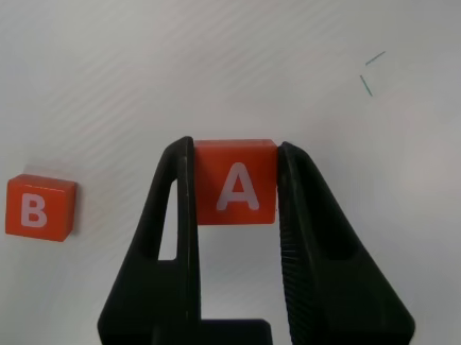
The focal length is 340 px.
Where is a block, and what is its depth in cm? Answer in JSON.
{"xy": [41, 196], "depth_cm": 17.1}
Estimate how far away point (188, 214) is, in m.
0.090
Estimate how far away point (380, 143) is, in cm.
18.6
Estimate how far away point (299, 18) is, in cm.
17.1
